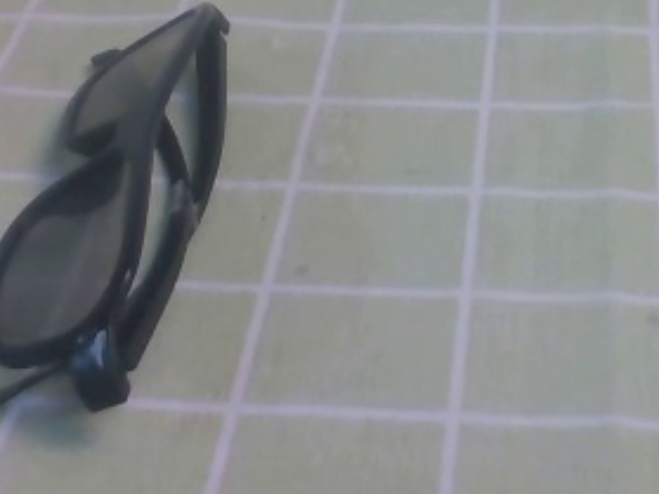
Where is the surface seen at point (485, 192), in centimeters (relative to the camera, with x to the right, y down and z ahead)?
(4.3, -1.5, 39.3)

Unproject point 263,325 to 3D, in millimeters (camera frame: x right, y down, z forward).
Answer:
(-16, 19, 359)

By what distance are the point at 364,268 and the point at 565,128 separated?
0.082 metres

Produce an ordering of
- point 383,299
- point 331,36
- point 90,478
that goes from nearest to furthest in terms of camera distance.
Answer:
point 90,478
point 383,299
point 331,36

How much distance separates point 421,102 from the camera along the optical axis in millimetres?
428

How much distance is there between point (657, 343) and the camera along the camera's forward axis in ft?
1.129

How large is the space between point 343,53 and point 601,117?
0.086 m

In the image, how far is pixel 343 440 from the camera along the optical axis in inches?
12.89

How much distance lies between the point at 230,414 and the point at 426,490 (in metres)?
0.051

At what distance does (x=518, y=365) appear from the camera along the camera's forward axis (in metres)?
0.342

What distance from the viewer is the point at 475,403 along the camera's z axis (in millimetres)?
333

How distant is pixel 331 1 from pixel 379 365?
0.170 m

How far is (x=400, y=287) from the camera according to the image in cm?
36.6

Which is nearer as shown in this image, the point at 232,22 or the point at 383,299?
the point at 383,299

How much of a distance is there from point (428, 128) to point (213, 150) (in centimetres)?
6.3

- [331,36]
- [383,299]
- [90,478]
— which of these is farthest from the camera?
[331,36]

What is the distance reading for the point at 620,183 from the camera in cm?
39.3

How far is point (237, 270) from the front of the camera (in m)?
0.376

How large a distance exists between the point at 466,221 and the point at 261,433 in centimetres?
9.0

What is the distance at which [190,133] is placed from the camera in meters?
0.419

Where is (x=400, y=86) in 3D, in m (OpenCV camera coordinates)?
(0.022, -0.049, 0.436)
